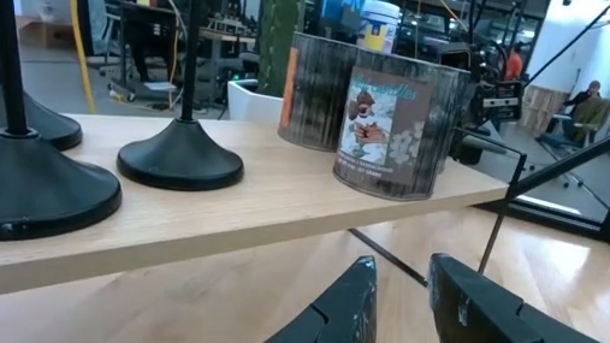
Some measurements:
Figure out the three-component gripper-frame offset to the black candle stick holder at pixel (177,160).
11.3 cm to the left, 0.3 cm up and 11.0 cm forward, relative to the hand.

